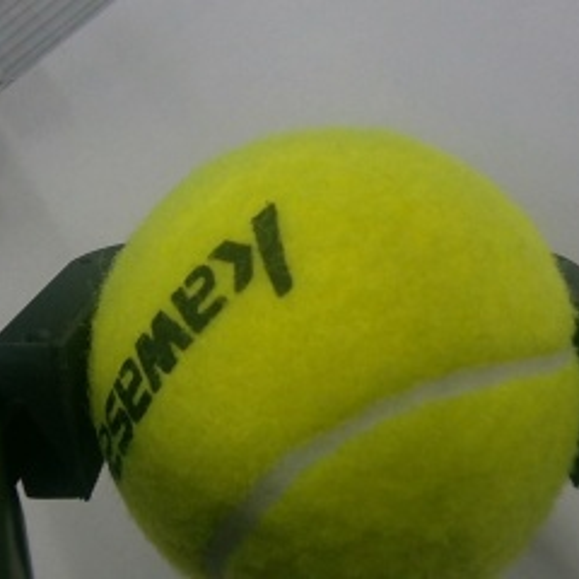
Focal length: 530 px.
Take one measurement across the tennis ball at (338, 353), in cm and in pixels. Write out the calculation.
True span ≈ 6.1 cm
Edges: (92, 353), (575, 353)
Span in the image = 575 - 92 = 483 px
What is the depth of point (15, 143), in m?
0.24
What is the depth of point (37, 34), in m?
0.26
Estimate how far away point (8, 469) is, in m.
0.07
